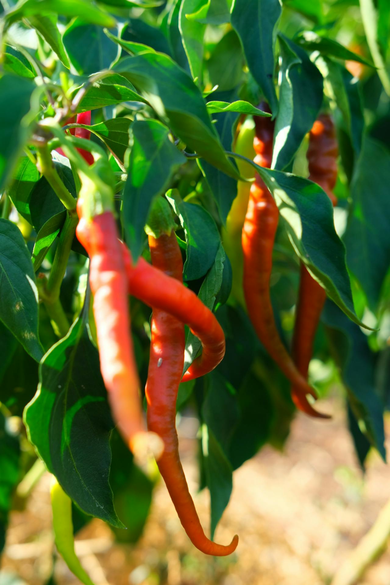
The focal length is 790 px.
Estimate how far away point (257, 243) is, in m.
0.42
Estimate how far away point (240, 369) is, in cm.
49.1
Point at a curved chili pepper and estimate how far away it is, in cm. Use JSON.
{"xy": [167, 394], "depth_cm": 34.1}
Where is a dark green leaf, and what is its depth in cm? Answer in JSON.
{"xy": [75, 423], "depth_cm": 35.9}
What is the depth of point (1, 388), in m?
0.47
